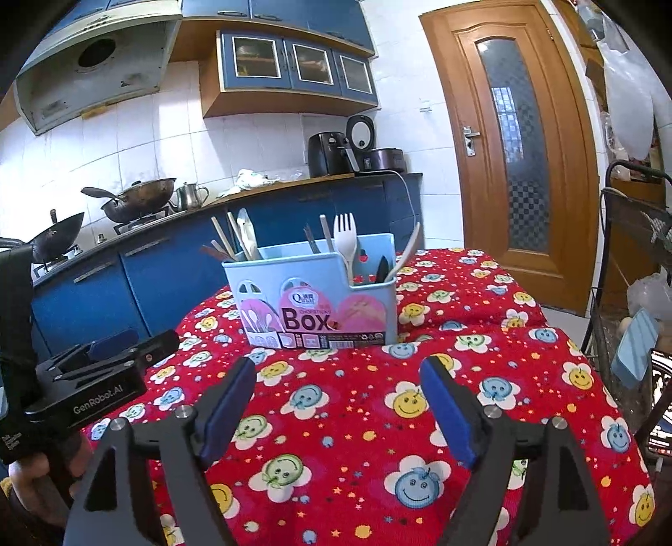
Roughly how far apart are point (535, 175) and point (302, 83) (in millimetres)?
1320

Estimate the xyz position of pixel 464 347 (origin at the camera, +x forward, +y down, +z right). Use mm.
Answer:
(226, 55, 125)

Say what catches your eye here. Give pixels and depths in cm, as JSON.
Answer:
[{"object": "white fork", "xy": [345, 239], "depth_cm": 28.9}]

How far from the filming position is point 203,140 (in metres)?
1.034

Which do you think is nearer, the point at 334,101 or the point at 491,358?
the point at 491,358

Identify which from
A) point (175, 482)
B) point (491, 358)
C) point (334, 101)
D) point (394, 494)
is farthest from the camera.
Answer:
point (334, 101)

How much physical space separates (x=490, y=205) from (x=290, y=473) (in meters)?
1.535

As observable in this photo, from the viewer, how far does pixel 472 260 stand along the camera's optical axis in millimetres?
447

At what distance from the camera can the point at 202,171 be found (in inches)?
42.42

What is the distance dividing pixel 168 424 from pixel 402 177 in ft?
5.108

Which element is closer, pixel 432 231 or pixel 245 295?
pixel 245 295

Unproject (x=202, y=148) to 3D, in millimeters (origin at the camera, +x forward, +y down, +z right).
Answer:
(1043, -734, -691)

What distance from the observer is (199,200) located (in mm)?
1025

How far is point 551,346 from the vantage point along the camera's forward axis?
189 mm

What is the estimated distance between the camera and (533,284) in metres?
1.177

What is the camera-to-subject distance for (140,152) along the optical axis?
2.706 feet

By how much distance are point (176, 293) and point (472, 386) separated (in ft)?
2.622

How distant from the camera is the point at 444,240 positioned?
1.550 m
